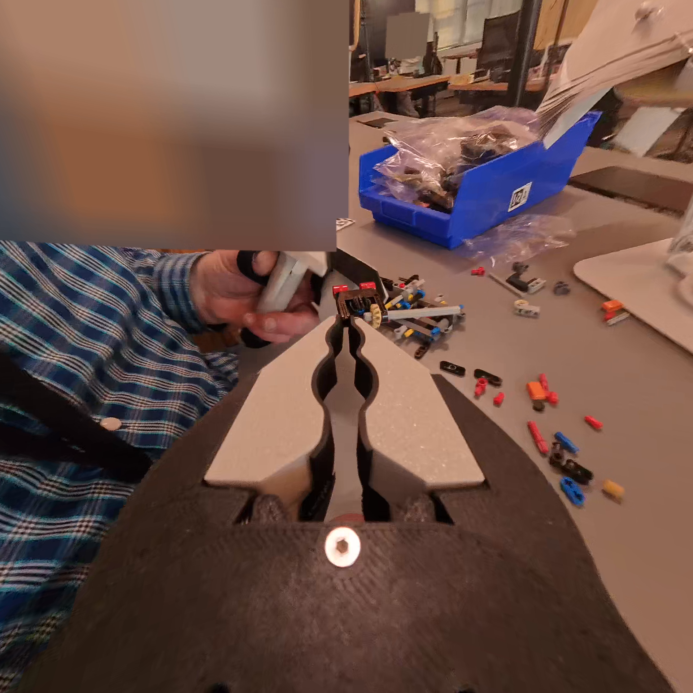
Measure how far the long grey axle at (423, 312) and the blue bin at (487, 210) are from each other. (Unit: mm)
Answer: approximately 234 mm
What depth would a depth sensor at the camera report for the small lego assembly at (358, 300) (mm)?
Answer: approximately 159 mm
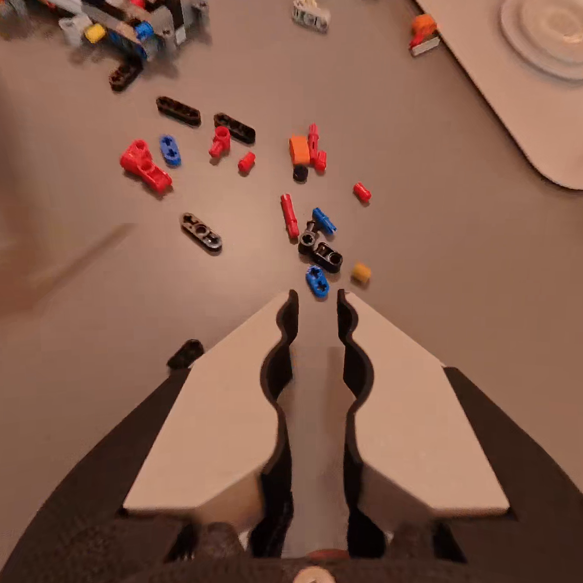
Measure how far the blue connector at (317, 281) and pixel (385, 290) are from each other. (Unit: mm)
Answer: approximately 35 mm
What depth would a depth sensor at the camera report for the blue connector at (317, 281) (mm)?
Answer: approximately 177 mm
